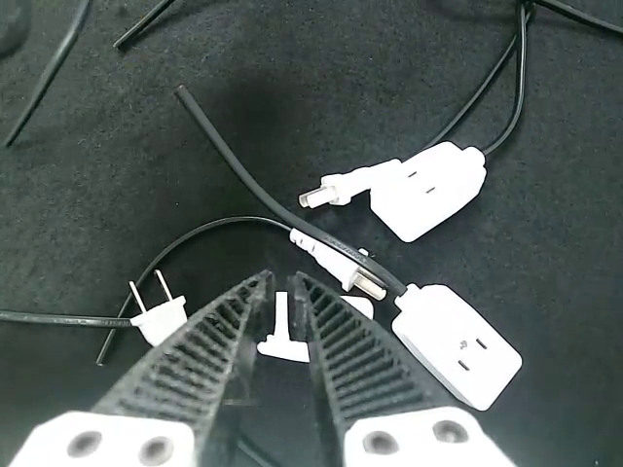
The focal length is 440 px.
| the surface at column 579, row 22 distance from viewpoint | 0.25 m |
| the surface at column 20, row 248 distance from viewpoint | 0.22 m |
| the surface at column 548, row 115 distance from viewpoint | 0.23 m |
